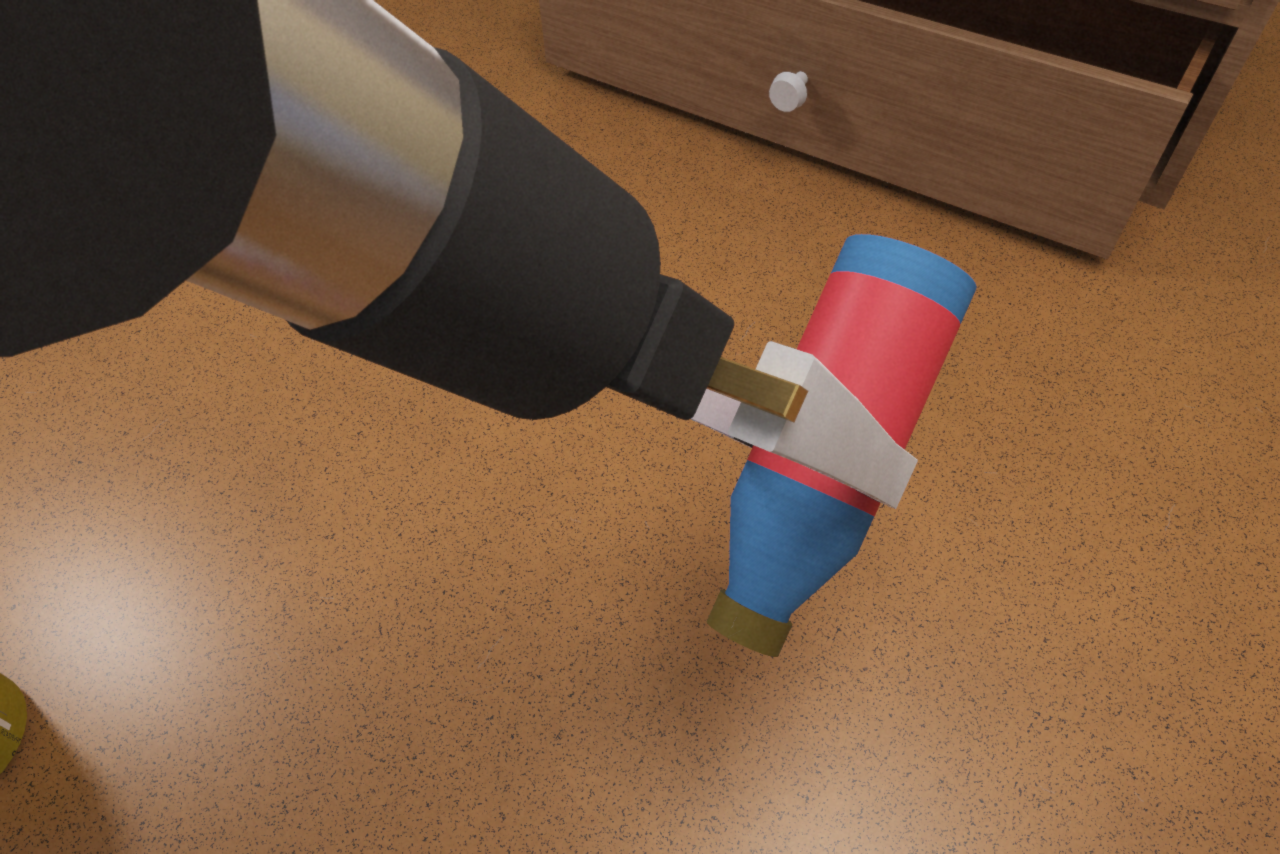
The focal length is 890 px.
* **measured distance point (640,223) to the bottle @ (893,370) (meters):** 0.150
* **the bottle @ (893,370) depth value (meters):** 0.314
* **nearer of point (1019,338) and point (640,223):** point (640,223)
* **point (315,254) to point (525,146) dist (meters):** 0.045
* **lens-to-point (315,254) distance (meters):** 0.142
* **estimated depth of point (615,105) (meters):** 0.778
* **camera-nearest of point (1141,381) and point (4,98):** point (4,98)
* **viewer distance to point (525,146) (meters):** 0.165
